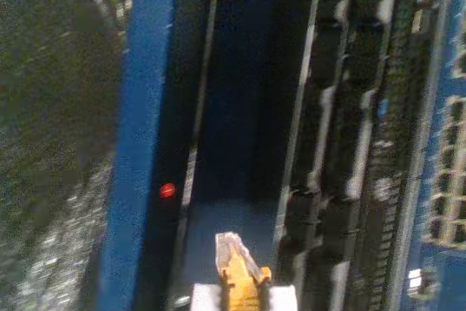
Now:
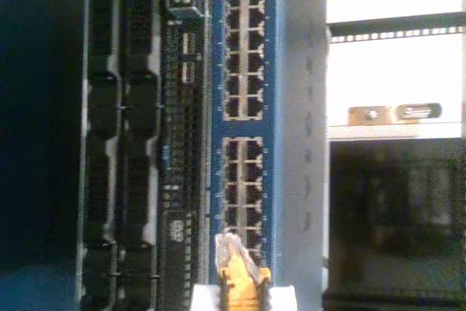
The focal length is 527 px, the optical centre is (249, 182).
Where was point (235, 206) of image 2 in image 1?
[451, 172]
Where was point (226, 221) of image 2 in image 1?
[438, 187]
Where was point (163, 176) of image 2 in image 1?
[376, 131]
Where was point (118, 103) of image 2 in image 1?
[340, 52]
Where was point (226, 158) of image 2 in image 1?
[448, 119]
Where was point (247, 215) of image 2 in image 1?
[464, 183]
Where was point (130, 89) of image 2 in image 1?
[356, 36]
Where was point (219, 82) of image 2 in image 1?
[454, 34]
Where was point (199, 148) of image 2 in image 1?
[420, 105]
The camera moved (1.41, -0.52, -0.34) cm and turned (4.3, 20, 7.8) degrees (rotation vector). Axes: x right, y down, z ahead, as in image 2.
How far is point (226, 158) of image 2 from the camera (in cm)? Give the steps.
Match in image 1: (448, 119)
Lens distortion: small
Without the rotation = (448, 119) rotated by (-4.3, -20, -7.8) degrees = (248, 149)
Shift in x = 248 − 226 = 22 px
Pixels from centre = 248 − 249 = -1 px
Depth = (focal length × move right − pixels from centre × move ahead) / shift = (527 × 1.41 − (-1) × (-0.34)) / 22 = (743.07 − 0.34) / 22 = 742.73 / 22 = 33.8 cm
